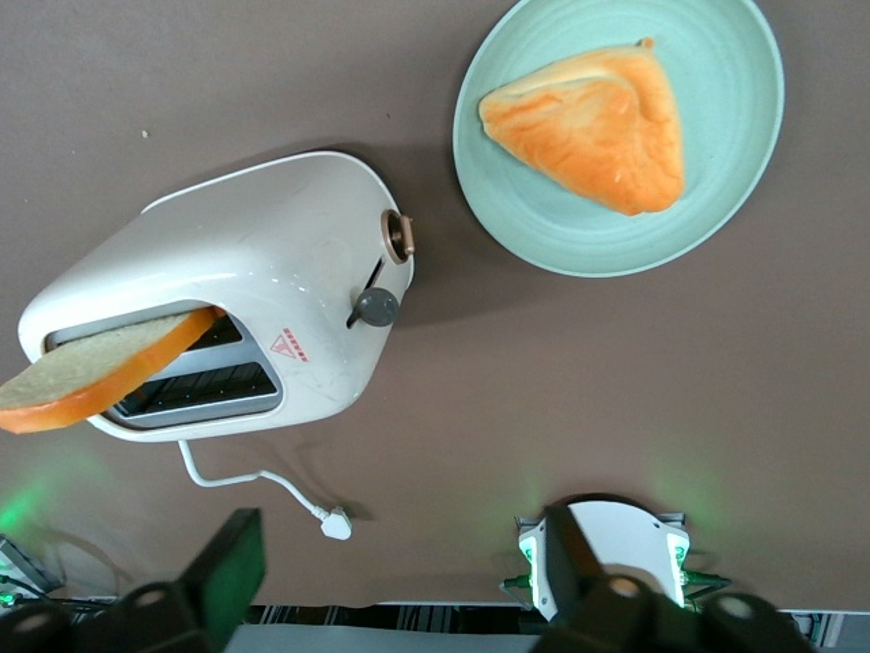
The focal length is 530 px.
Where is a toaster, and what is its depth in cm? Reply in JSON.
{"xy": [294, 244], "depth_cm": 28.0}
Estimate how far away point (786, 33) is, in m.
0.31
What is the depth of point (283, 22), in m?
0.34
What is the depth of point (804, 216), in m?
0.37
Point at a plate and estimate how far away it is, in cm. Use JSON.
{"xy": [717, 51], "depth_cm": 30.8}
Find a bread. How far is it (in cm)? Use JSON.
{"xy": [593, 119], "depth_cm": 30.5}
